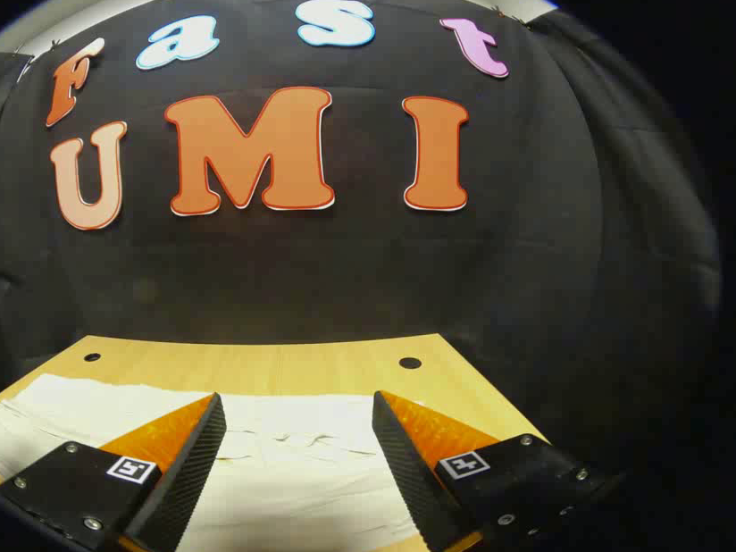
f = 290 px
Taking depth into account, what's the distance between the desk at [272, 359] and the trousers at [290, 472] in cm? Roughly is fine. Write numbers in words. thirty-eight centimetres
So how far away from us is the desk at [272, 359] in this picture in cm? Roughly is fine. Write numbers in words. sixty-four centimetres
distance from the point at [528, 303] to the black booth wall at [290, 277] in cm? Roughly is fine. Write numbers in words. seventy-four centimetres
What distance is the trousers at [290, 472] from the camera at in cm? Roughly is fine. Write numbers in words. twenty-nine centimetres
